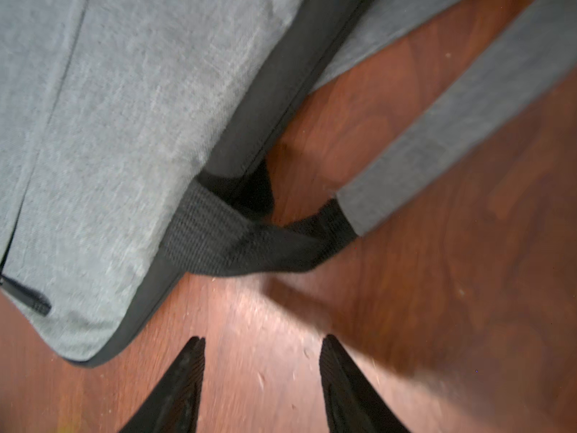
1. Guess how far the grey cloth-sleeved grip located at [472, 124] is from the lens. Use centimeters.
approx. 8.4 centimeters
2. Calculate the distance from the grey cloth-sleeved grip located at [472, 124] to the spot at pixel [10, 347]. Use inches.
approx. 15.0 inches
